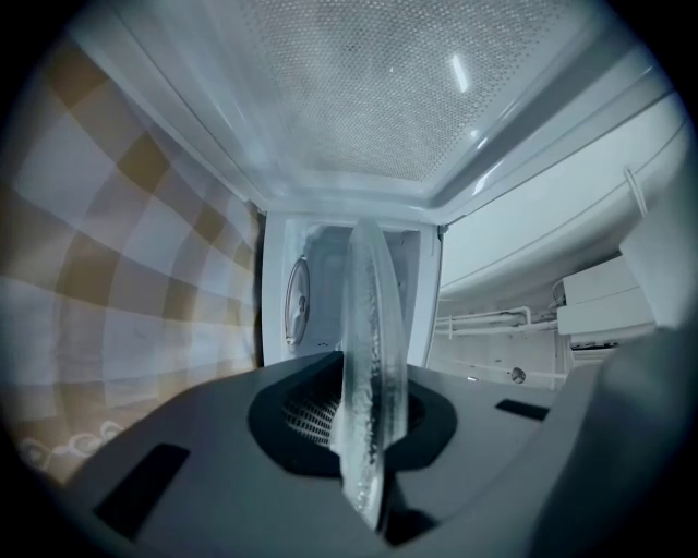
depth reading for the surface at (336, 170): 0.119 m
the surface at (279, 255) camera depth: 0.194 m
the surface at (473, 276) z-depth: 1.476 m
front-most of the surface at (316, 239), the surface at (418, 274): the surface at (418, 274)
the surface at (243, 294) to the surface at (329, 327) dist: 0.316 m
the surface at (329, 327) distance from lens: 0.462 m
